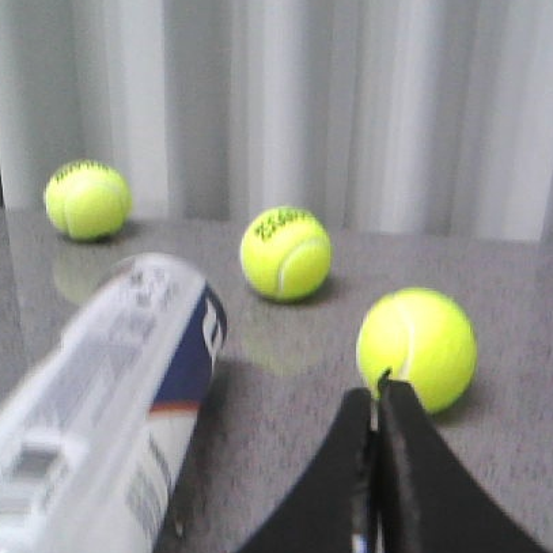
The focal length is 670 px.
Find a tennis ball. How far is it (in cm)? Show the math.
Location: (417, 339)
Opposite edges: (360, 329), (474, 364)
Span in the image = √((474 − 360)² + (364 − 329)²) = 119 px
True span ≈ 6.6 cm
Depth = focal length × true span / span in the image = 670 × 6.6 / 119 = 37.2 cm
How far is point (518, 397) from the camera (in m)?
0.40
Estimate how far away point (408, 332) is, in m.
0.35
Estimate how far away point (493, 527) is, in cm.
7.2
